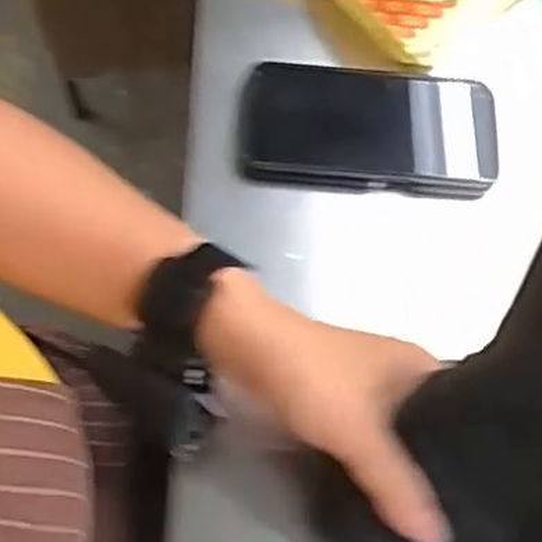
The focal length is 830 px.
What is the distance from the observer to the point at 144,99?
1376 mm

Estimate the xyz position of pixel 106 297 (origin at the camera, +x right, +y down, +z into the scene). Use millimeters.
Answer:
(-81, 13, 412)

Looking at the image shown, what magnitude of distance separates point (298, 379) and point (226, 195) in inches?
7.40

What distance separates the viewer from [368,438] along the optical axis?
0.367 m

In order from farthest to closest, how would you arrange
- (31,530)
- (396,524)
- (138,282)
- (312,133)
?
1. (312,133)
2. (138,282)
3. (396,524)
4. (31,530)

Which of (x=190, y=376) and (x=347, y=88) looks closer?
(x=190, y=376)

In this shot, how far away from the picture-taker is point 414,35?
1.736 ft

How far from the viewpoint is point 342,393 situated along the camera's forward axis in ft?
1.219

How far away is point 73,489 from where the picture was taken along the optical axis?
12.12 inches

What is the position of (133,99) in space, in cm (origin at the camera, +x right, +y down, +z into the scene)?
(-23.4, -29.0, 138.2)

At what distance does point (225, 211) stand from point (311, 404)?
197 mm

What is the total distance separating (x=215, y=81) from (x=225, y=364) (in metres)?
0.221

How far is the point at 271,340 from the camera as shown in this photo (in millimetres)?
379

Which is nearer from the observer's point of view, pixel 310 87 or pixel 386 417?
pixel 386 417

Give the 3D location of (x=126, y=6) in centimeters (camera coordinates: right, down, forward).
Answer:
(-19.9, -36.3, 111.1)

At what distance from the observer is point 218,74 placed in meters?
0.533

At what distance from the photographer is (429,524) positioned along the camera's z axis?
14.23 inches

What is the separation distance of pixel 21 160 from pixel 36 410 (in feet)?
0.565

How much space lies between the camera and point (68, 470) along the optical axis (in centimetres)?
30.8

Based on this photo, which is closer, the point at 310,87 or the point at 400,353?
the point at 400,353

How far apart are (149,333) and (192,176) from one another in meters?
0.153

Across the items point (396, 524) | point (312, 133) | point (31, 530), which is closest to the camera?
point (31, 530)

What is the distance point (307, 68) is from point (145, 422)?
9.89 inches
